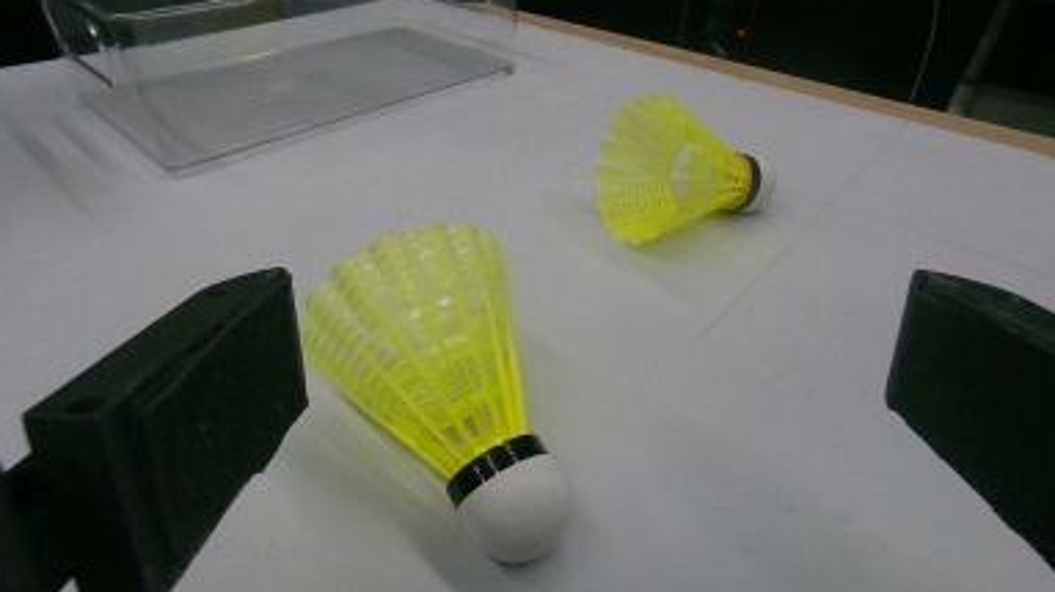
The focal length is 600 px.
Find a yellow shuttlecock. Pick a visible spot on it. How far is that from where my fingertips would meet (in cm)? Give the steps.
Where the fingertips would meet: at (591, 318), depth ≈ 11.2 cm
Yellow shuttlecock: at (406, 320), depth ≈ 14.8 cm
Forward = object depth − fingertip depth = 14.8 − 11.2 = 3.6 cm
Right of the fingertips ≈ -4.3 cm
Down from the fingertips ≈ 0.3 cm
Total distance = √(forward² + right² + down²) = √(3.6² + (-4.3)² + 0.3²) = 5.6 cm
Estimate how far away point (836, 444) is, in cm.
18.0
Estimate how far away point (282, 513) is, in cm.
15.6
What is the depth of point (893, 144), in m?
0.361
